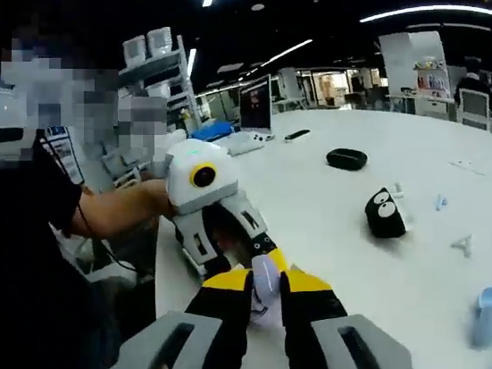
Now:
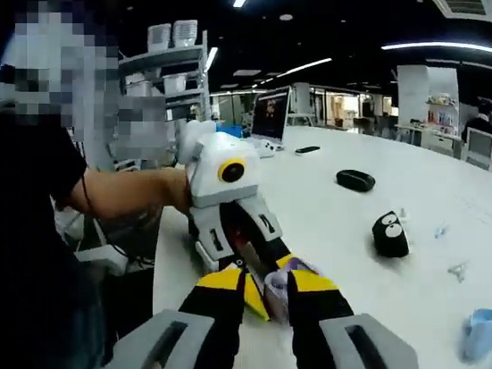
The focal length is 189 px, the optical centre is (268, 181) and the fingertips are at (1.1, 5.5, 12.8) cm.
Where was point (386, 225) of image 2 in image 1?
[378, 204]
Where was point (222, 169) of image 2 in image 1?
[193, 175]
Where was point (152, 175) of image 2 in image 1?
[139, 189]
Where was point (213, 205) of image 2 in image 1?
[196, 210]
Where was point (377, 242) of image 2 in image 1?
[370, 223]
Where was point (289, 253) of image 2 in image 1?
[276, 247]
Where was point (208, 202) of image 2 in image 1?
[189, 209]
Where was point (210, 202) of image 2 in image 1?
[190, 208]
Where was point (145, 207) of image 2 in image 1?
[140, 221]
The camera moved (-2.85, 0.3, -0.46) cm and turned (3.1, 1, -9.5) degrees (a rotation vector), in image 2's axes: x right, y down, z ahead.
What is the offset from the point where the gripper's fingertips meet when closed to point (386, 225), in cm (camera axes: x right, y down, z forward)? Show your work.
In image 1: (378, 204)
Lens distortion: too large to triangulate
Depth by eye ≈ 19.4 cm
Right of the camera ≈ 14.4 cm
Down from the camera ≈ 5.4 cm
From the fingertips = (right, down, depth) − fingertips = (14.4, 5.4, 19.4) − (1.1, 5.5, 12.8) = (13.3, -0.1, 6.6) cm
Between the fingers? no
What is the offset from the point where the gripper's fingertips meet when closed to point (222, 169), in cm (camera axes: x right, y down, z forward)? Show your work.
In image 1: (193, 175)
Lens distortion: too large to triangulate
Depth by eye ≈ 16.8 cm
Right of the camera = (x − centre x) × depth ÷ focal length = (222 − 268) × 16.8 ÷ 189 = -4.1 cm
Down from the camera = (y − centre y) × depth ÷ focal length = (169 − 181) × 16.8 ÷ 189 = -1.1 cm
From the fingertips = (right, down, depth) − fingertips = (-4.1, -1.1, 16.8) − (1.1, 5.5, 12.8) = (-5.2, -6.6, 4.0) cm
Between the fingers? no
